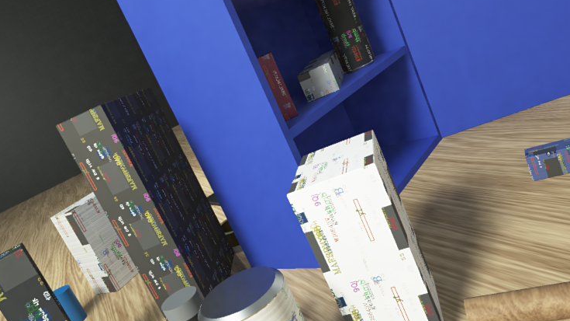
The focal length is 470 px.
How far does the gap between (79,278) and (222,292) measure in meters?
0.75

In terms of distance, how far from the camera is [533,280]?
40.0 cm

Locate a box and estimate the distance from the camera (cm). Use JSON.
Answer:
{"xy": [560, 158], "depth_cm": 53.2}

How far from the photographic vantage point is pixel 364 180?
1.103 feet

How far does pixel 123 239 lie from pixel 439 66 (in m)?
0.56

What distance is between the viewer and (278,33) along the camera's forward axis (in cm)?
78.4

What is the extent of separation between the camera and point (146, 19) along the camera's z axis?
0.55 m

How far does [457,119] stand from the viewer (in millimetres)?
802

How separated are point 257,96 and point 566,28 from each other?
0.52 meters

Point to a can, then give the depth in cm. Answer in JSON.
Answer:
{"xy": [343, 26], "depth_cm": 71.0}

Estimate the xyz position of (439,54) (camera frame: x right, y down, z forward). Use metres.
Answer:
(0.252, -0.172, 0.774)

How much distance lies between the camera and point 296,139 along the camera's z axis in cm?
77.3

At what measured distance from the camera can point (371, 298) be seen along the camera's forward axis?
365 millimetres

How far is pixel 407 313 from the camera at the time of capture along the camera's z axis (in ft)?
1.20

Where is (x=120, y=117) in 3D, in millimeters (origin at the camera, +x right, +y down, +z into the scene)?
(-181, -47, 519)

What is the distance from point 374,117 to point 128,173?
50.2 cm
